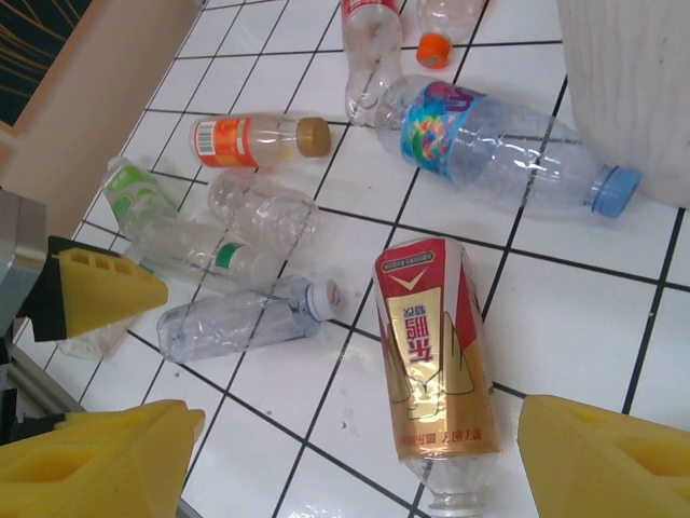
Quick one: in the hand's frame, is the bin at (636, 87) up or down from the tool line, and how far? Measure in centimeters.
up 5.7

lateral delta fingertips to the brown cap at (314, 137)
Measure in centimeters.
left 3.4

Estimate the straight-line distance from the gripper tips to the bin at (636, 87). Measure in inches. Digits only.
8.9

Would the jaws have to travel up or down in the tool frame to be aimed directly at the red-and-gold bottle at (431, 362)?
down

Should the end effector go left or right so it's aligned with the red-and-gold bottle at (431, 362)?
right

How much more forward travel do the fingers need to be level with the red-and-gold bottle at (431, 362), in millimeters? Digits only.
137

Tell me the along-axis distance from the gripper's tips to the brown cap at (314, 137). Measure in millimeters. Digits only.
366

